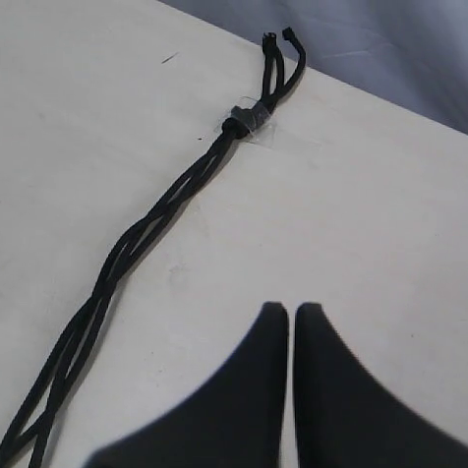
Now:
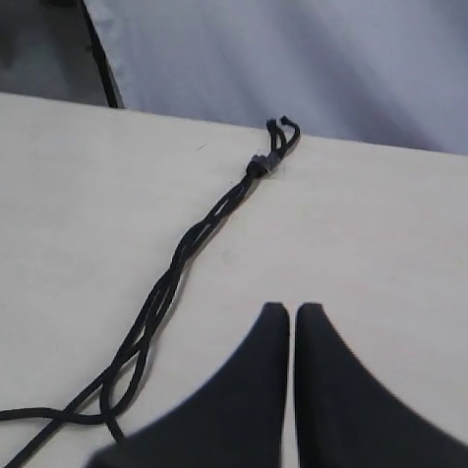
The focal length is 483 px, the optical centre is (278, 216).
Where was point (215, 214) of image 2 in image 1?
[170, 200]
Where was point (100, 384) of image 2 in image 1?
out of view
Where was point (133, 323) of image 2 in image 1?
[39, 377]
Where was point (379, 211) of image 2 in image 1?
[382, 232]
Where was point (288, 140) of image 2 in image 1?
[287, 77]
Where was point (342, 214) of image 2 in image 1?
[336, 228]
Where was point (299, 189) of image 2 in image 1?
[288, 169]
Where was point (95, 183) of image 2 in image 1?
[13, 101]
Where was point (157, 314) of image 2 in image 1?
[72, 373]
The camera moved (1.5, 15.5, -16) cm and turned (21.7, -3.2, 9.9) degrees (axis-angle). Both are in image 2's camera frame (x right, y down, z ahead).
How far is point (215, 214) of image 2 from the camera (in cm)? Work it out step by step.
Match in image 1: (170, 200)
Lens distortion: small
Without the rotation = (170, 200) rotated by (-21.7, 3.2, -9.9) degrees = (207, 406)
Shift in y = 406 − 214 = 192 px
Pixels from centre = 406 − 216 = 190 px
Depth = (focal length × move down − pixels from centre × move ahead) ÷ shift = (483 × 15.5 − 190 × (-16)) ÷ 192 = (7486.5 − (-3040)) ÷ 192 = 10526.5 ÷ 192 = 54.8 cm
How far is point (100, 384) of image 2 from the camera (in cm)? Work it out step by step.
Match in image 1: out of view, so can't triangulate
Estimated depth ≈ 37.7 cm
